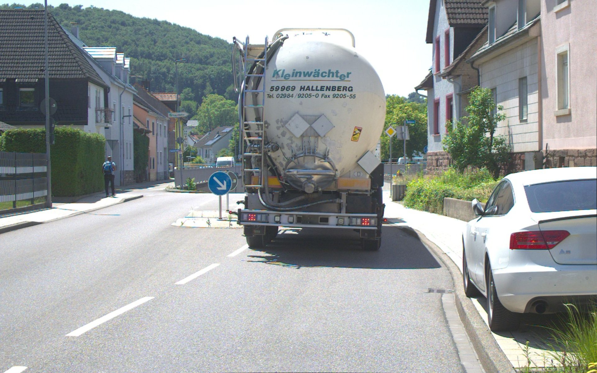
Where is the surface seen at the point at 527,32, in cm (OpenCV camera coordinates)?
(727, -469, 3355)

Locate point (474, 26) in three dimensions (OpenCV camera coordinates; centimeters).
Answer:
(750, -654, 4486)

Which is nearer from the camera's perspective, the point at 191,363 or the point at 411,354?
the point at 191,363

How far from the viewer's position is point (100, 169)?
147 feet

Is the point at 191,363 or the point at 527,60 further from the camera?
the point at 527,60

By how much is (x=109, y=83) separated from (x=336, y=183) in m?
53.3

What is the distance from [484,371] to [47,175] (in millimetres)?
28203

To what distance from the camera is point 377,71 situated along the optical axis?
17371mm

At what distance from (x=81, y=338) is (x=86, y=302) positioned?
259cm

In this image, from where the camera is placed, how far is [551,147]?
31.1 meters

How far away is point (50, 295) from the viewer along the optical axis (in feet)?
40.2

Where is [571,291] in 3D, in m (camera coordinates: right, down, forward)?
(2.10, 0.83, 8.13)

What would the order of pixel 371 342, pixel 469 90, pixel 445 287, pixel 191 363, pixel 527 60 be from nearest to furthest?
1. pixel 191 363
2. pixel 371 342
3. pixel 445 287
4. pixel 527 60
5. pixel 469 90

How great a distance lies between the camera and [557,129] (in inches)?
1199

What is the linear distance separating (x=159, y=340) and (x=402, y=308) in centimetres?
345

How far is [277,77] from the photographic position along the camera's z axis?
17.3 m

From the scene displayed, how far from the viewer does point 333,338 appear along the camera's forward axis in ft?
31.5

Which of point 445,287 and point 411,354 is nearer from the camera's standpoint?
point 411,354

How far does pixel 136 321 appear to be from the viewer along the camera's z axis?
10416mm

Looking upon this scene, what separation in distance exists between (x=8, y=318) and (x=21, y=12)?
61.1 metres

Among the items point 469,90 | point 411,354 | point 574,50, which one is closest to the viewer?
point 411,354

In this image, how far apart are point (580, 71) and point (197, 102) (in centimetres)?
4204

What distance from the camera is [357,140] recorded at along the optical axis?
1732 cm
